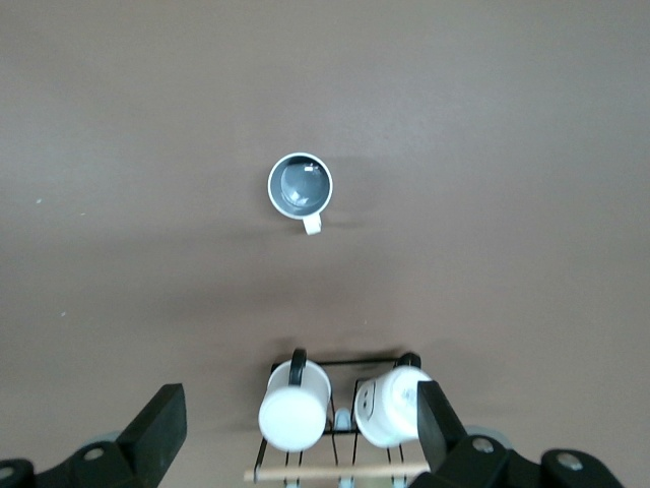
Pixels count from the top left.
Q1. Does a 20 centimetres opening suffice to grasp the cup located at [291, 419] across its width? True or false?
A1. true

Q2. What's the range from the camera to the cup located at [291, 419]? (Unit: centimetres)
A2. 49.8 centimetres

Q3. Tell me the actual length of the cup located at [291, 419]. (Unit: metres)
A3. 0.132 metres

